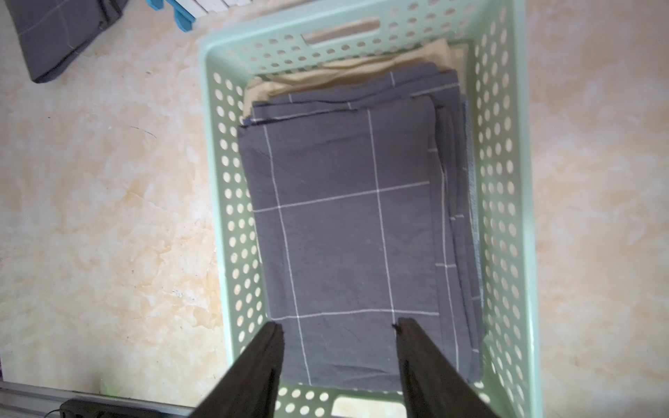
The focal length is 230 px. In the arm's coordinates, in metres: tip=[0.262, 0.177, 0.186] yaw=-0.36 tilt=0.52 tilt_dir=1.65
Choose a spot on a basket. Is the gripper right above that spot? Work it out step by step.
Basket: at (263, 47)
Going straight down, the gripper lands at: (365, 269)
Gap right in the picture ≈ -0.091 m
Gap up in the picture ≈ 0.184 m
Picture right, in the arm's axes = (cos(yaw), sin(yaw)) = (cos(-0.36), sin(-0.36)) = (0.936, -0.352)
Picture up, in the arm's axes = (-sin(yaw), cos(yaw)) = (0.352, 0.936)
Move = gap right × picture right + gap up × picture up = -0.091 × (0.936, -0.352) + 0.184 × (0.352, 0.936) = (-0.020, 0.204) m
Goal = tip + move = (0.262, 0.177) + (-0.020, 0.204) = (0.242, 0.381) m
Length of the move = √((-0.020)² + 0.204²) = 0.205 m
Lined up (within 0.02 m)? 0.205 ≥ 0.02, so no
